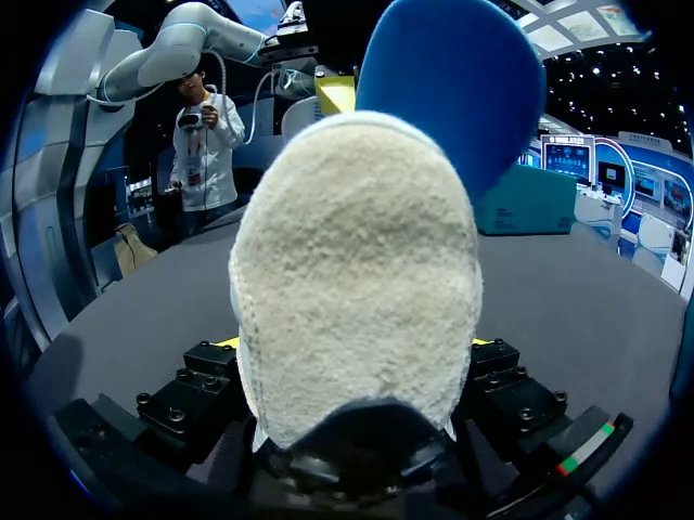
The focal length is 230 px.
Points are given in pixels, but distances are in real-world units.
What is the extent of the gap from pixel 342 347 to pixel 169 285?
0.285 metres

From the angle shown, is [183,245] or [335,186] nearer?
[335,186]

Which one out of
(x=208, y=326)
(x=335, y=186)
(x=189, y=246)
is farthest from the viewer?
(x=189, y=246)

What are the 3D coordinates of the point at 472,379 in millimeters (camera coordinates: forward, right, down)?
(63, 42, 46)

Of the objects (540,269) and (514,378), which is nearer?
(514,378)

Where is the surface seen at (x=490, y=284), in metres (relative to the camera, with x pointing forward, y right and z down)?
(0.213, 0.149, 0.038)

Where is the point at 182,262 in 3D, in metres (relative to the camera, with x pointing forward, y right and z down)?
(0.288, -0.263, 0.021)

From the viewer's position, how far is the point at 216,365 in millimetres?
64

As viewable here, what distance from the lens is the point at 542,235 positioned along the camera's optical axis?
0.363 metres

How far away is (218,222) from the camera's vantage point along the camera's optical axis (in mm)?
531

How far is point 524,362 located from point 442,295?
0.132 metres

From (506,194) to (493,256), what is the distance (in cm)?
14.9

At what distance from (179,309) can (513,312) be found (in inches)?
12.49

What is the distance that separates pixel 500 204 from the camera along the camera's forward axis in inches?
13.68

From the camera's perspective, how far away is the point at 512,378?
2.23 inches

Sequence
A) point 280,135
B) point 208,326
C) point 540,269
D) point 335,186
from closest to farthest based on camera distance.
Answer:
1. point 335,186
2. point 208,326
3. point 540,269
4. point 280,135

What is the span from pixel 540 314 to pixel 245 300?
227mm

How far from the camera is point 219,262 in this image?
0.940 ft

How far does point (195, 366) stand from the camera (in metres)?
0.064

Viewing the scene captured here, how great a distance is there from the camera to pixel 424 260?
4.9 centimetres

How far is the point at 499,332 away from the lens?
0.144 meters

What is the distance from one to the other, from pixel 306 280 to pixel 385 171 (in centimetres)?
2.9

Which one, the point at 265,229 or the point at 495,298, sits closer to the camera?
the point at 265,229
